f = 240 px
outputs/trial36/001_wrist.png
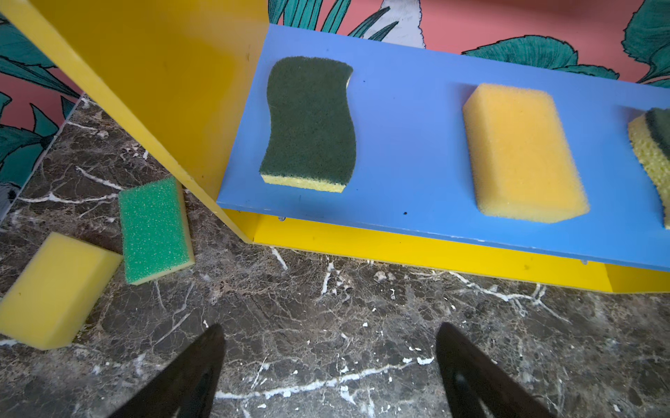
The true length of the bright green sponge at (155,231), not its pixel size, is 11.6cm.
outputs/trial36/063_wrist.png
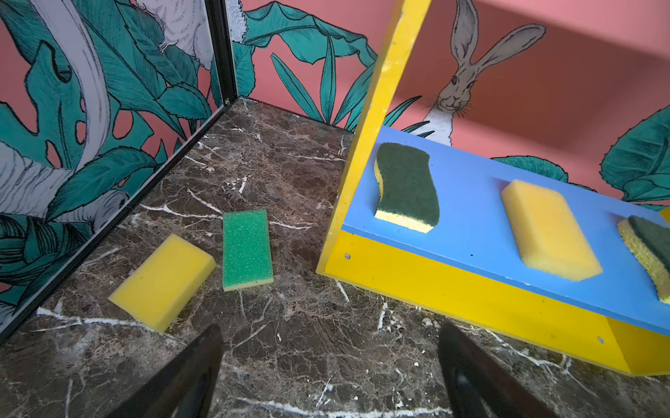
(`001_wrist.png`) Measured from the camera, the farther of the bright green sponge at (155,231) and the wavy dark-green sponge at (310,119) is the bright green sponge.
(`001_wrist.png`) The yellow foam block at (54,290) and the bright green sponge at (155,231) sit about 10.5cm from each other.
